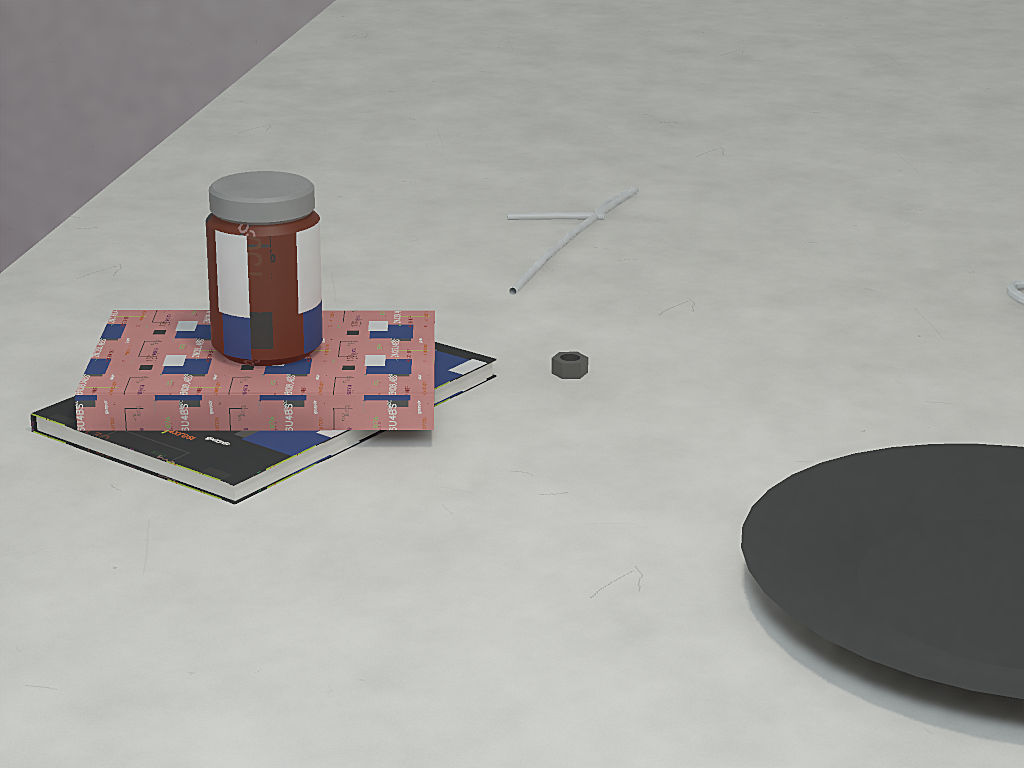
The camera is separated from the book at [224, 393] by 1061 millimetres.
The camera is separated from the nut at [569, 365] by 1172 millimetres.
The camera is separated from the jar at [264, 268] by 1070 millimetres.
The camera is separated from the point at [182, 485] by 1029 millimetres.
